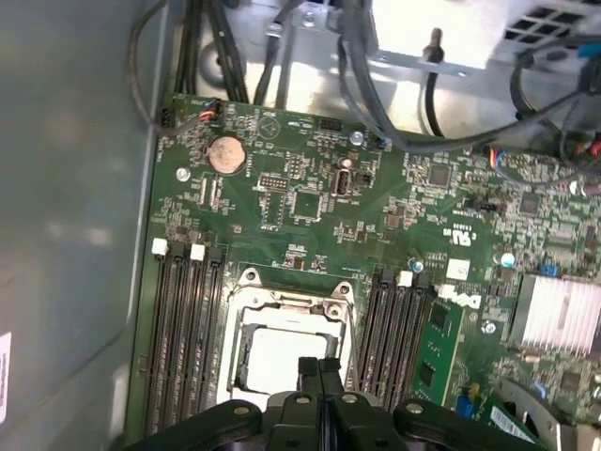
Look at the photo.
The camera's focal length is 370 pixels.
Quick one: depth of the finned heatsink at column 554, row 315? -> 21.7 cm
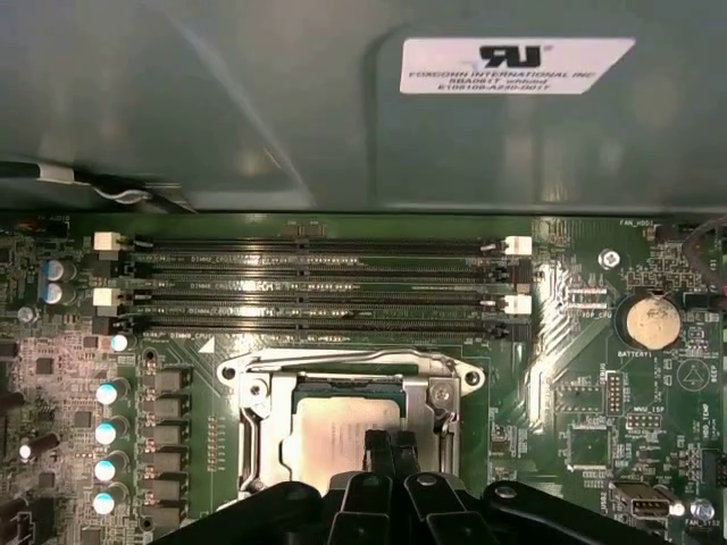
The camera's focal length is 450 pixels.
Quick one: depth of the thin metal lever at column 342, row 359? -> 17.2 cm
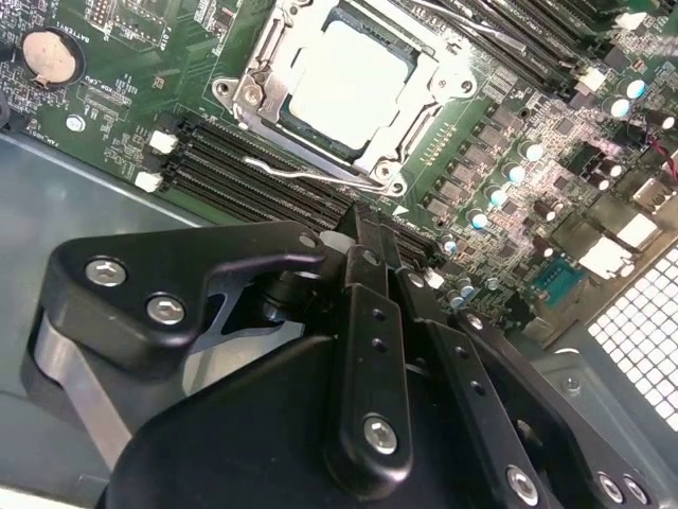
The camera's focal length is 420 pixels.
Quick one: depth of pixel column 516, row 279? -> 24.3 cm
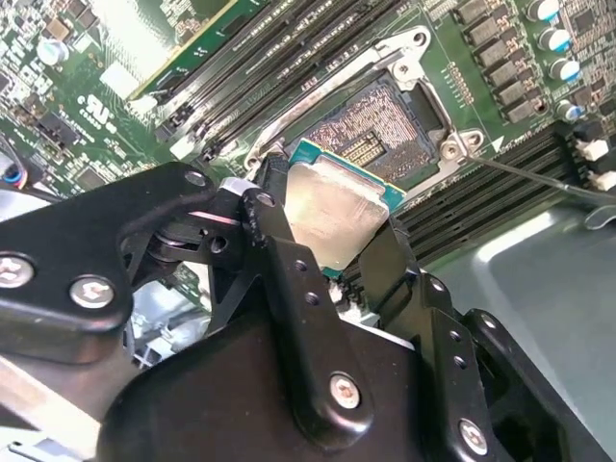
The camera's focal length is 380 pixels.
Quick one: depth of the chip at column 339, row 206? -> 14.5 cm
